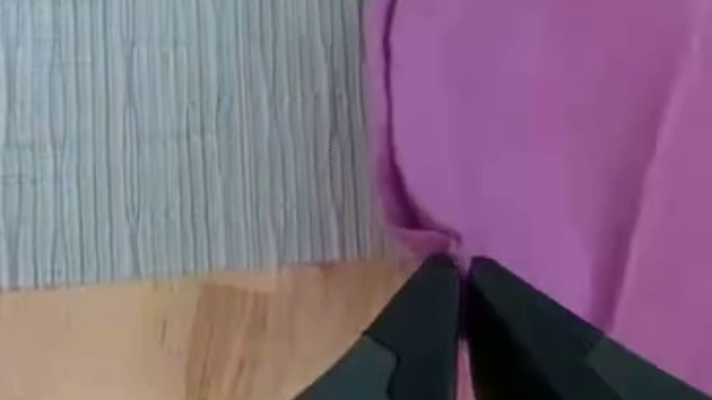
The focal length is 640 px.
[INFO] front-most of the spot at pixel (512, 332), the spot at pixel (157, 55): spot at pixel (512, 332)
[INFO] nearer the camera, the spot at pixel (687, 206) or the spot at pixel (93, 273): spot at pixel (93, 273)
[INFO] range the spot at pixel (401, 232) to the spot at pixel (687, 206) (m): 0.116
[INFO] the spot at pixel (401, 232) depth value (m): 0.216
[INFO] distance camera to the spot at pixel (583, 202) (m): 0.229
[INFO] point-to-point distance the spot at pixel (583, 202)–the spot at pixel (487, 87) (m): 0.056
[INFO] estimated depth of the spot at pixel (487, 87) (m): 0.224
